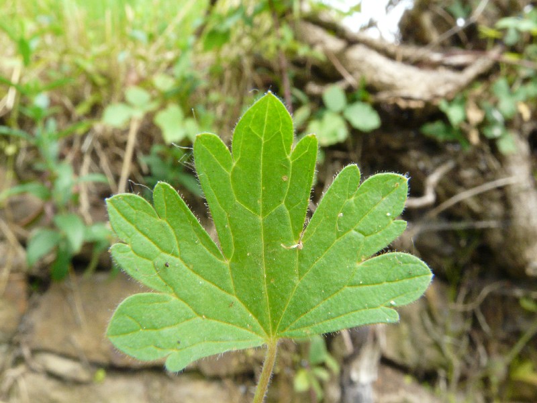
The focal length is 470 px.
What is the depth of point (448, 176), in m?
0.463
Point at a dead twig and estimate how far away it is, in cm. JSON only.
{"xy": [472, 193], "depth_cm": 45.6}
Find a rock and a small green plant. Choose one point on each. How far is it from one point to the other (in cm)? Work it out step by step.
Rock: at (81, 318), depth ≈ 42.7 cm
Small green plant: at (341, 117), depth ≈ 43.1 cm
Offset in the image plane ≈ 30.0 cm
Depth offset = 43.1 - 42.7 = 0.4 cm
Total distance = √(offset in the image plane² + depth offset²) = √(30.0² + 0.4²) = 30.0 cm
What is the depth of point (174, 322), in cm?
19.5
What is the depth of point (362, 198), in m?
0.199
